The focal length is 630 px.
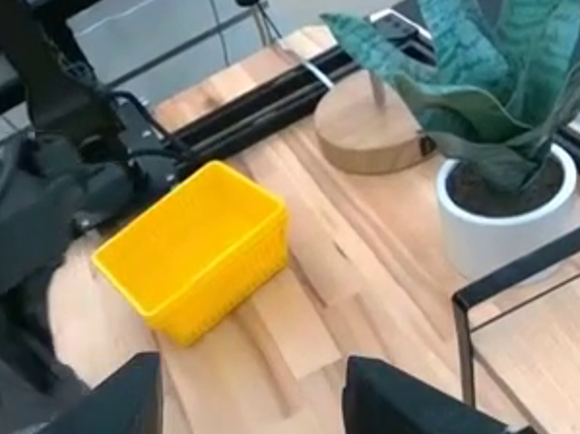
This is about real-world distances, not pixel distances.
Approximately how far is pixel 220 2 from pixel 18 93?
7.198 ft

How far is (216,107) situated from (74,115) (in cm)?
20.2

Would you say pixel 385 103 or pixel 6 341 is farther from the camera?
pixel 385 103

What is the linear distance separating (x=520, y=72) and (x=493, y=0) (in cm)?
202.6

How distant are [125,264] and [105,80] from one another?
241.3 centimetres

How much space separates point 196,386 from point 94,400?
1.496 ft

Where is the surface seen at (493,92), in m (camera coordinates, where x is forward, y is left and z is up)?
(0.450, -0.132, 0.082)

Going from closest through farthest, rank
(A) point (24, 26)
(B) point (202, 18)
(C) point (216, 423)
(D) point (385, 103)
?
1. (C) point (216, 423)
2. (A) point (24, 26)
3. (D) point (385, 103)
4. (B) point (202, 18)

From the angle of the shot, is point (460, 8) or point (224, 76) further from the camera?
point (224, 76)

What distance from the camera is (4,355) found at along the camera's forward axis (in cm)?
31.1

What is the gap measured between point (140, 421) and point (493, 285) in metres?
0.249

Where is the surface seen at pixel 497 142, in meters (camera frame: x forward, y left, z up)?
(0.442, -0.133, 0.048)

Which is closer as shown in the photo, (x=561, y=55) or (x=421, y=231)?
(x=561, y=55)

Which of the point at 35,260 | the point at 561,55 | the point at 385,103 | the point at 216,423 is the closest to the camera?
the point at 35,260

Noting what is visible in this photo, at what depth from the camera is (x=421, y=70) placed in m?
0.466

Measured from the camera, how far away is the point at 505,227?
0.469 m

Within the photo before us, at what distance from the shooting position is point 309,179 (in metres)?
0.669

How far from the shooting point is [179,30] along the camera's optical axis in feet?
9.621

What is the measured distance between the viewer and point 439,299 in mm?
524

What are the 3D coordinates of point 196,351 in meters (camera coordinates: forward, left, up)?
(0.546, 0.083, -0.119)

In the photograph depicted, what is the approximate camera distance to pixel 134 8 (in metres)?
3.260

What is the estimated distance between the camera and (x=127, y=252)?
1.962ft

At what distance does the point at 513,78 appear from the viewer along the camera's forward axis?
0.443 meters
